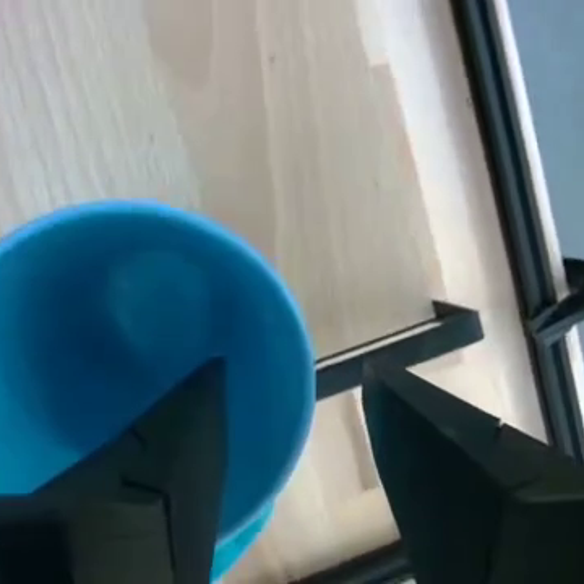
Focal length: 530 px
How far in front of the end effector tip, along its axis, is the blue cup near (107, 351)?
In the gripper's forward direction, the gap from the tips to the blue cup near (107, 351) measures 1.9 inches.

Sideways distance, fingertips to the blue cup near (107, 351)?
The side-to-side move that centers the gripper on the blue cup near (107, 351) is 2.2 inches to the left.

